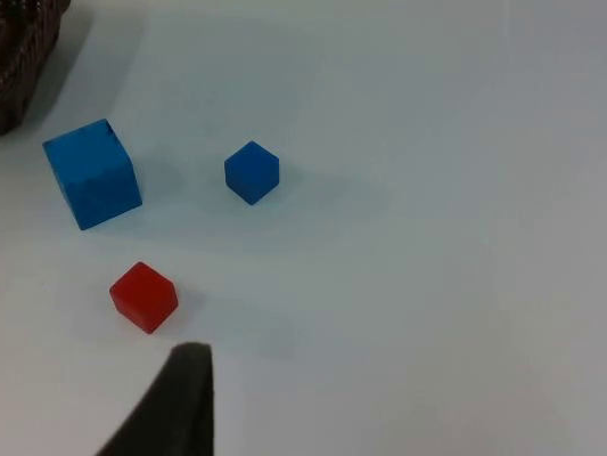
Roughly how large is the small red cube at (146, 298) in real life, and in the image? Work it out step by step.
Actual span ≈ 3.8 cm
Edges: (124, 276), (166, 318)
Apparent span = √((166 - 124)² + (318 - 276)²) = 59 px
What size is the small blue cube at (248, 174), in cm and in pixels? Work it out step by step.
Actual span ≈ 3.9 cm
Edges: (232, 188), (273, 154)
Apparent span = √((273 - 232)² + (188 - 154)²) = 53 px
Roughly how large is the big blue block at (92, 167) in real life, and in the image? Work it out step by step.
Actual span ≈ 6.6 cm
Edges: (76, 130), (113, 215)
Apparent span = √((113 - 76)² + (215 - 130)²) = 93 px
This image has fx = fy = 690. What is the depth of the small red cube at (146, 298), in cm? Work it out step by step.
Distance = focal length · actual span / apparent span = 690 · 3.8 / 59 = 44.4 cm
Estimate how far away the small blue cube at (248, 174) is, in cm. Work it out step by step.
Distance = focal length · actual span / apparent span = 690 · 3.9 / 53 = 50.8 cm
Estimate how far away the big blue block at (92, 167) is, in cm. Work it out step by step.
Distance = focal length · actual span / apparent span = 690 · 6.6 / 93 = 49.0 cm
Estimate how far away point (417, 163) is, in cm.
52.4
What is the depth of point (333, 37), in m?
0.63
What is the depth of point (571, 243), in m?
0.47
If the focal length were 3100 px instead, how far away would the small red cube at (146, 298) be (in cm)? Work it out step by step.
Distance = focal length · actual span / apparent span = 3100 · 3.8 / 59 = 199.7 cm
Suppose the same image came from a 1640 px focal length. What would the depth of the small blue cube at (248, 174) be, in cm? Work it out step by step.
Distance = focal length · actual span / apparent span = 1640 · 3.9 / 53 = 120.7 cm
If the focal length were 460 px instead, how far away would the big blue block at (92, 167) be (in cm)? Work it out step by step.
Distance = focal length · actual span / apparent span = 460 · 6.6 / 93 = 32.6 cm
